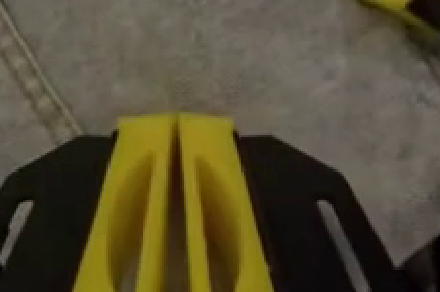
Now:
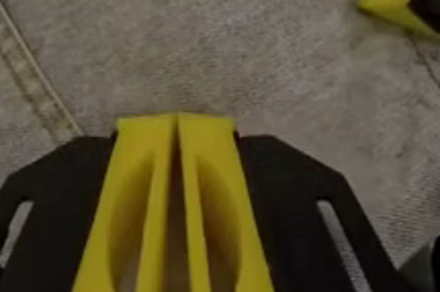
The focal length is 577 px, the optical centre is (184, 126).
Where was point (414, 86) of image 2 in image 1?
[415, 83]
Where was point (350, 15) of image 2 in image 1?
[349, 6]
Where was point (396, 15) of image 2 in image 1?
[396, 10]
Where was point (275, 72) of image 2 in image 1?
[273, 67]
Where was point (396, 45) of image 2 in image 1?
[396, 40]
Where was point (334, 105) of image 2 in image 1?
[332, 100]
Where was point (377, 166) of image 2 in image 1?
[377, 165]
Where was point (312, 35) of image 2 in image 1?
[310, 28]
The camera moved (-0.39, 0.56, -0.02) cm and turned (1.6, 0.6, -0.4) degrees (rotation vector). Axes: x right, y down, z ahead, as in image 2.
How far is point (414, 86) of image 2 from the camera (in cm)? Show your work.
In image 1: (415, 83)
Lens distortion: too large to triangulate
Estimated depth ≈ 25.3 cm
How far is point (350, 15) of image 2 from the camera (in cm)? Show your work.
In image 1: (349, 6)
Lens distortion: too large to triangulate
Estimated depth ≈ 27.7 cm
